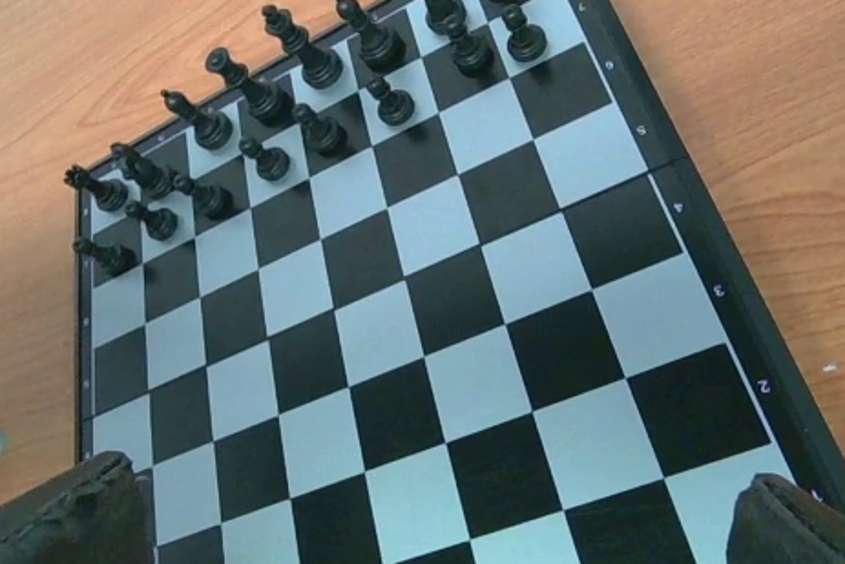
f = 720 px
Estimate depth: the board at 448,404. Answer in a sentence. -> The distance from the camera to the board is 24.4 centimetres.
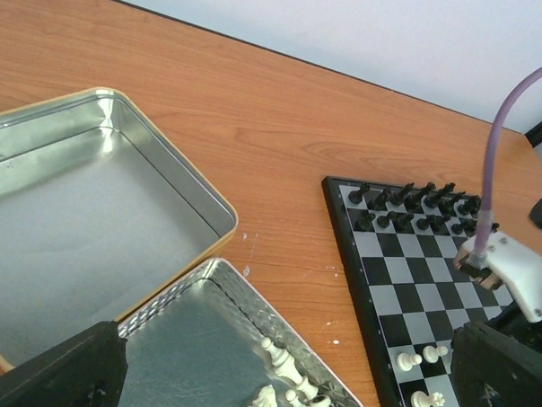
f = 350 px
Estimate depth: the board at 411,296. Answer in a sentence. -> The distance from the camera to the board is 38.1 centimetres.
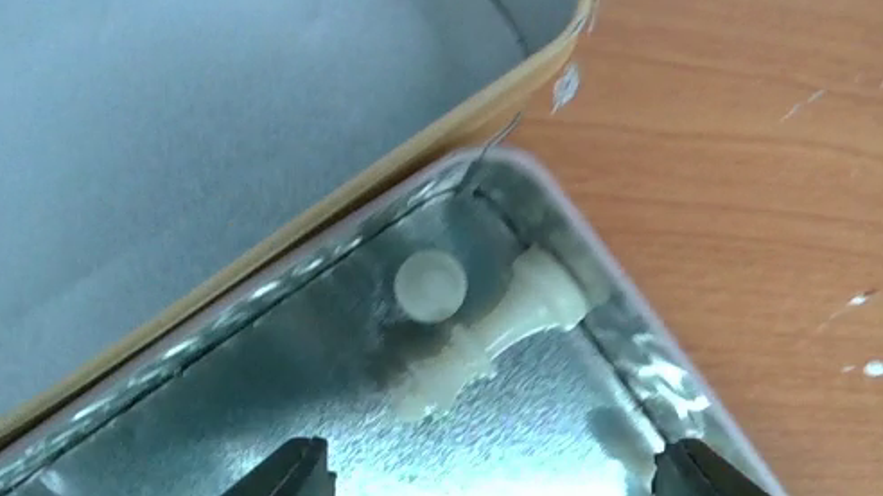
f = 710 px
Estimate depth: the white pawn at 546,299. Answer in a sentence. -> The distance from the camera to the white pawn at 546,299 is 15.1 centimetres.
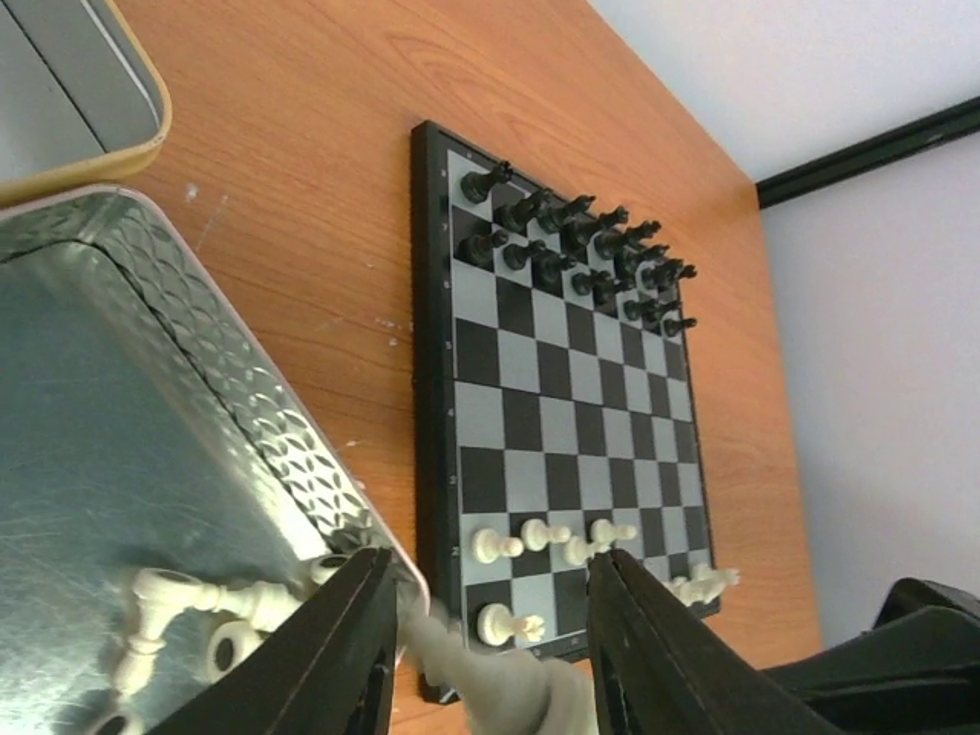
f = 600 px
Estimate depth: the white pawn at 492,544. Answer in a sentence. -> The distance from the camera to the white pawn at 492,544 is 27.4 centimetres.
